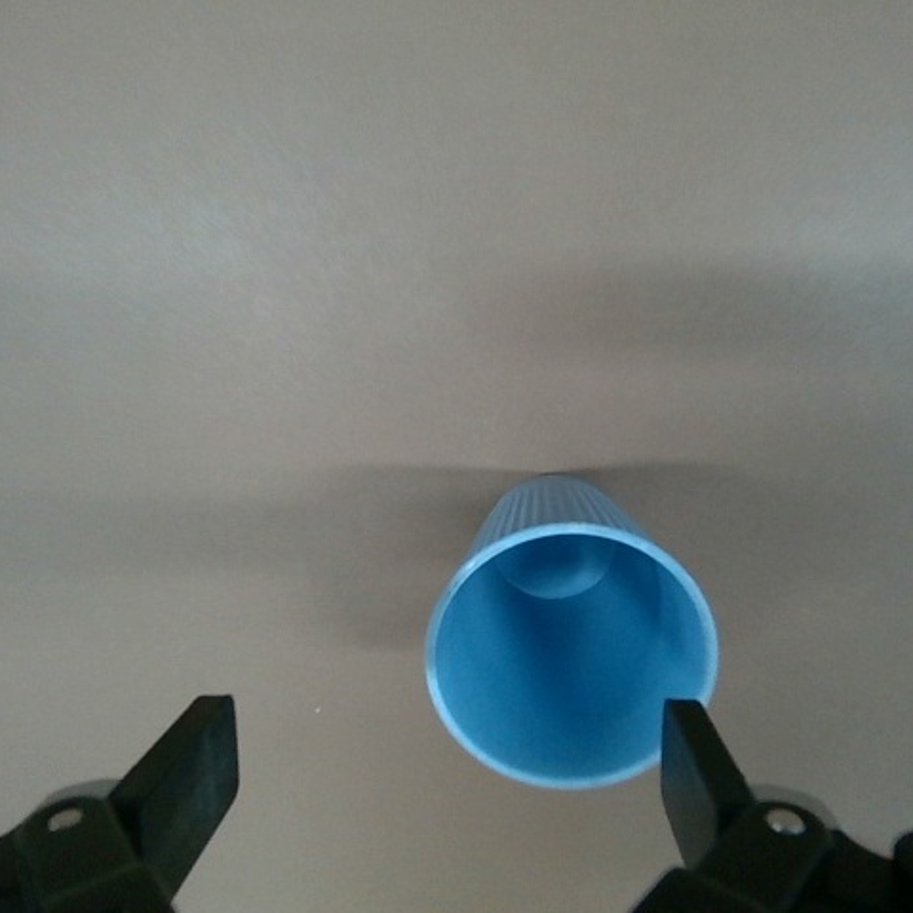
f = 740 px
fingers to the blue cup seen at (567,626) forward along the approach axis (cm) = 12.4
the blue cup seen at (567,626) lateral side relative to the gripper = right
